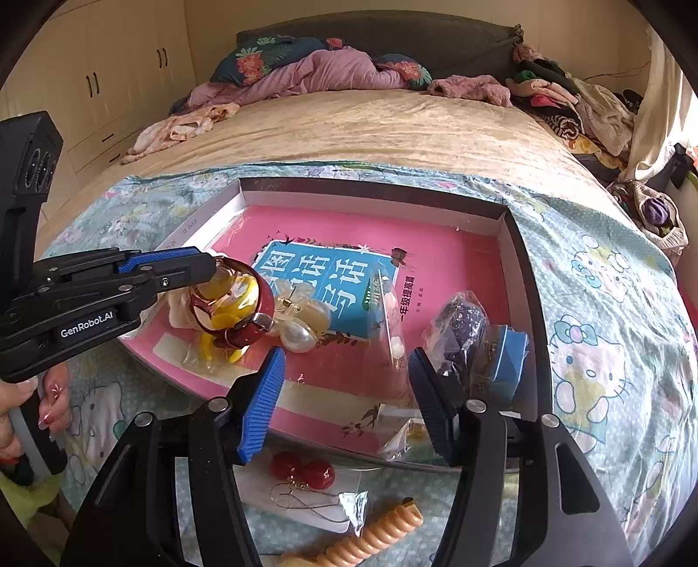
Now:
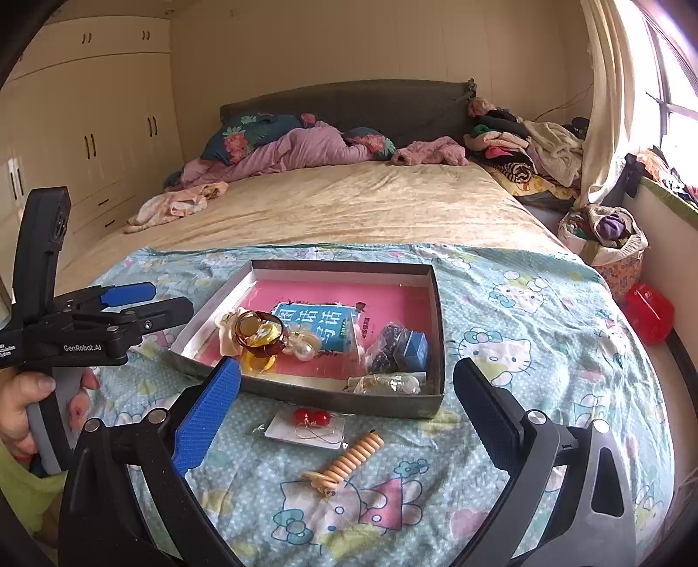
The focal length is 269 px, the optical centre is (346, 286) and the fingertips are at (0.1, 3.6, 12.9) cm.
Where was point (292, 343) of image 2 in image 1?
[279, 321]
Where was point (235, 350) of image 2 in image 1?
[191, 324]
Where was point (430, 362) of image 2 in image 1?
[520, 382]
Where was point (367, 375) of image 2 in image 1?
[415, 414]
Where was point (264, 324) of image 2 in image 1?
[239, 277]
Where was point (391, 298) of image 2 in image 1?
[445, 246]
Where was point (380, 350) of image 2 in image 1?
[444, 358]
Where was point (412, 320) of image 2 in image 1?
[479, 288]
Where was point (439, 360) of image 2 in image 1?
[537, 381]
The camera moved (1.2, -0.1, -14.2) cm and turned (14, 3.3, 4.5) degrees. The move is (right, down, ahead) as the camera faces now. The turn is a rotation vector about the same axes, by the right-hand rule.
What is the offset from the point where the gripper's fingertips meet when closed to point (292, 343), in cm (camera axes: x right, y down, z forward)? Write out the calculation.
Same point in image 1: (279, 321)
Lens distortion: small
With the camera's turn undone = (279, 321) rotated by (-14, -3.3, -4.5) degrees = (263, 399)
Parallax in y = 399 - 343 = 56 px
Pixels from centre = 399 - 286 = 113 px
Depth = (focal length × move down - pixels from centre × move ahead) / parallax = (269 × (-0.1) - 113 × (-14.2)) / 56 = (-26.9 - (-1604.6)) / 56 = 1577.7 / 56 = 28.2 cm
Right of the camera ≈ -5.8 cm
Down from the camera ≈ 6.2 cm
From the fingertips = (right, down, depth) - fingertips = (-5.8, 6.2, 28.2) - (0.1, 3.6, 12.9) = (-5.9, 2.6, 15.3) cm
Between the fingers? no
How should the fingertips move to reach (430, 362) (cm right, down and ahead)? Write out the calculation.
Same point in image 1: (520, 382)
Lens distortion: too large to triangulate
Estimated depth ≈ 25.4 cm
Right of the camera ≈ 8.5 cm
Down from the camera ≈ 7.7 cm
From the fingertips = (right, down, depth) - fingertips = (8.5, 7.7, 25.4) - (0.1, 3.6, 12.9) = (8.4, 4.1, 12.5) cm
Between the fingers? no
